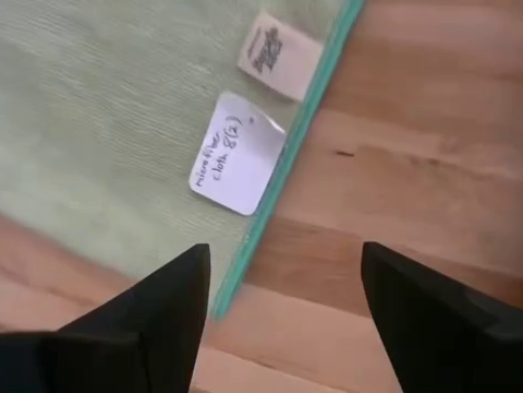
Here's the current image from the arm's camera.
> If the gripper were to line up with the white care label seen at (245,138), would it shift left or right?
left
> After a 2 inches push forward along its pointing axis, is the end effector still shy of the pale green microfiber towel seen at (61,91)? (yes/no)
yes
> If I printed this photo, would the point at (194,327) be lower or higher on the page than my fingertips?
lower
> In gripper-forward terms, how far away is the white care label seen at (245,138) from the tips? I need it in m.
approximately 0.076 metres
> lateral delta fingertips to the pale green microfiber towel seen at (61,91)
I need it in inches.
left 4.4 inches
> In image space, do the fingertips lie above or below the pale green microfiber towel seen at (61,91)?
below
